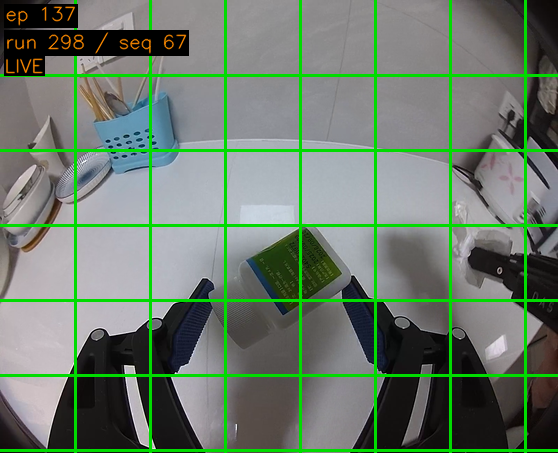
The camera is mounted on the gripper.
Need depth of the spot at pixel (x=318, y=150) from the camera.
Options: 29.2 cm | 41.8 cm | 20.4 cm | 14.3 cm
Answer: 41.8 cm
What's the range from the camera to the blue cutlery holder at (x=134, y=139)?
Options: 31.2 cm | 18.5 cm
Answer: 31.2 cm
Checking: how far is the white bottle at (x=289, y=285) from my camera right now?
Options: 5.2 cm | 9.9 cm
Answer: 9.9 cm
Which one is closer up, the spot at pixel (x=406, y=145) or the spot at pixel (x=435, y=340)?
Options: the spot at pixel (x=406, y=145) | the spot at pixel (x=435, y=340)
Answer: the spot at pixel (x=435, y=340)
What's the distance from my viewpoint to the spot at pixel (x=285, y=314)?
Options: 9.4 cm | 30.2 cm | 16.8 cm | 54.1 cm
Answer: 9.4 cm
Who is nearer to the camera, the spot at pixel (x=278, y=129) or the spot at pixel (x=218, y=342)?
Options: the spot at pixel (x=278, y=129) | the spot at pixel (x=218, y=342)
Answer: the spot at pixel (x=218, y=342)
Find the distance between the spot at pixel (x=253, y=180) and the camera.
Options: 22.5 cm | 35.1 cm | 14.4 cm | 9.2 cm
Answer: 35.1 cm
